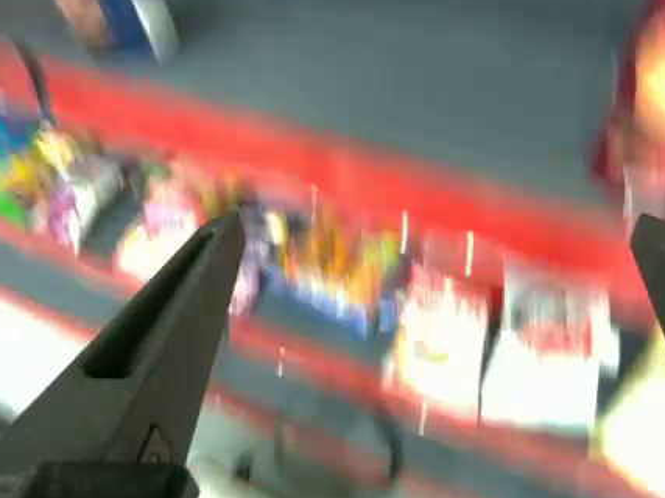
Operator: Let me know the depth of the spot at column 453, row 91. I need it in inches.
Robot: About 11.7 in.
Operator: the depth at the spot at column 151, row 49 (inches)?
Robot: About 14.2 in.
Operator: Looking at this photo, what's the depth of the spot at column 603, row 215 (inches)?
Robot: About 9.7 in.
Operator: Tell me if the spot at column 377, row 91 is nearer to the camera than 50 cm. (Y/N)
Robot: Y.
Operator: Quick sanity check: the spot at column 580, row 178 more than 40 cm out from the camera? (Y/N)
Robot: N.
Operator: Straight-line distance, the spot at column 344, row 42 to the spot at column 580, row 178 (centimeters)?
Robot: About 17.6 cm.
